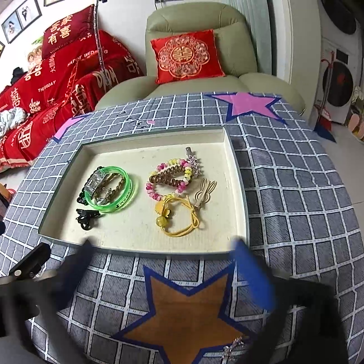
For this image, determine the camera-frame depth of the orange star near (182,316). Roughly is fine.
0.14 meters
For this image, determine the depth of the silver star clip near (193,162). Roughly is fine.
0.26 meters
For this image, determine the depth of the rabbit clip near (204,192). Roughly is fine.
0.24 meters
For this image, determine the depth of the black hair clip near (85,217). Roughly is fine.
0.22 meters
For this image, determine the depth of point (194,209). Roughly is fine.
0.21 meters
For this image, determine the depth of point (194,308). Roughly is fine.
0.15 meters
